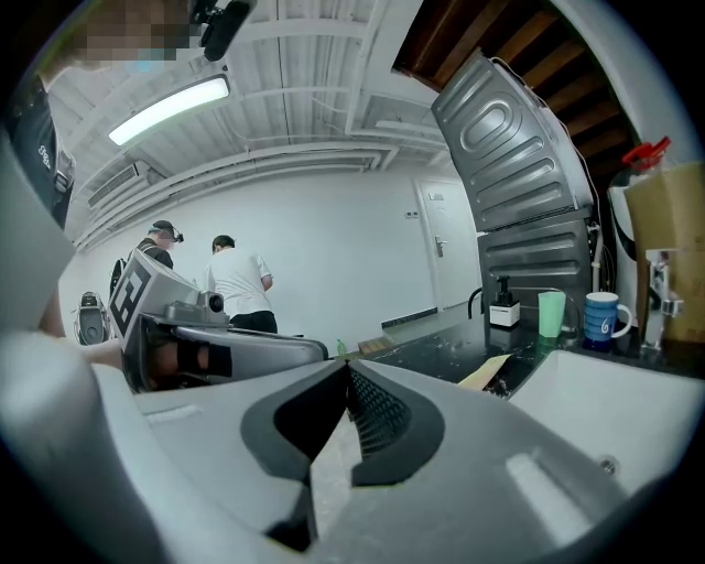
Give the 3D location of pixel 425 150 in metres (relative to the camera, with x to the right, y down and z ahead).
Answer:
(1.125, -1.913, 2.019)

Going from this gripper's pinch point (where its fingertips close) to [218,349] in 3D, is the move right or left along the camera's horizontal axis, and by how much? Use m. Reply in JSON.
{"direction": "left", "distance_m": 0.071}

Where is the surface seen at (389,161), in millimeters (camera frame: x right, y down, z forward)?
(529, -1596, 1984)

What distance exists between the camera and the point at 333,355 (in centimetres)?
199.5

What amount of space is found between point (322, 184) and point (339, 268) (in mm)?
1144

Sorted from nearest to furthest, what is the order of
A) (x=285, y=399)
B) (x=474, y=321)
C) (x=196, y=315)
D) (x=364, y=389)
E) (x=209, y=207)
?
(x=285, y=399) → (x=364, y=389) → (x=196, y=315) → (x=474, y=321) → (x=209, y=207)

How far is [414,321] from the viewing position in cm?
215.2

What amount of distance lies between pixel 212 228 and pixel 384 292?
7.972 ft

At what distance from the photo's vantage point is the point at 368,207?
6.992ft

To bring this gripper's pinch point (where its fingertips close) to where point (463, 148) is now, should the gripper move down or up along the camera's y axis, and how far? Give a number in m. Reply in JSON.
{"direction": "up", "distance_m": 0.698}

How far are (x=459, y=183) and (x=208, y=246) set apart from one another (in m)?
4.099

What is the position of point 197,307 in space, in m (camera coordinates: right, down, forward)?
(-0.129, 0.026, 0.111)

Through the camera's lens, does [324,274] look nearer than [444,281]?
Yes

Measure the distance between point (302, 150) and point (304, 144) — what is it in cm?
6.8

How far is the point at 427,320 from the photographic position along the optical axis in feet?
6.766

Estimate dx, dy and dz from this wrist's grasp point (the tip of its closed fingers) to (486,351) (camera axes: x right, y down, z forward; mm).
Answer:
(294, 104, 172)

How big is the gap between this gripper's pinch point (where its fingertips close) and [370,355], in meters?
0.319

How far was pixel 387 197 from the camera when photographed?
218.6 centimetres

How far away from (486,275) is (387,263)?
148.4cm

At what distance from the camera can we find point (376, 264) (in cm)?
212.5

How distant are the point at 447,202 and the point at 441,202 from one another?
15.1 centimetres

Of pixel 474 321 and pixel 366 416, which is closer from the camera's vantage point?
pixel 366 416

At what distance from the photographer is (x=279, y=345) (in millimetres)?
96

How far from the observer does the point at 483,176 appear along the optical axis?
57.3 cm

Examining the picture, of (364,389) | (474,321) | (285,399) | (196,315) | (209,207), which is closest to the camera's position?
(285,399)

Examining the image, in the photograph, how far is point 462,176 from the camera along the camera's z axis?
686 mm
